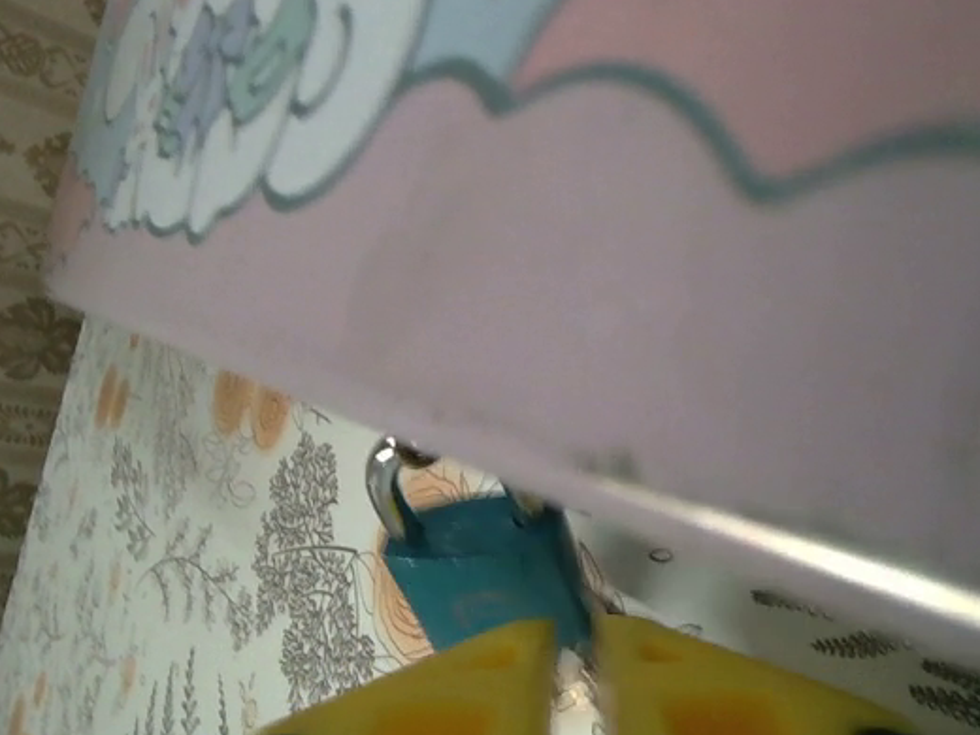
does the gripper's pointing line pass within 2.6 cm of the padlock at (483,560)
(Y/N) Y
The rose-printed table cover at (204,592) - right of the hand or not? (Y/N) N
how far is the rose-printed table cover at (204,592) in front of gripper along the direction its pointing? 12.4 cm along the approach axis.
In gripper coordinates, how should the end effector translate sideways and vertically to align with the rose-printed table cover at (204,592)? It's 12.3 cm to the left and 10.1 cm down.
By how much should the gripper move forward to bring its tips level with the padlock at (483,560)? That'd be 0.7 cm.
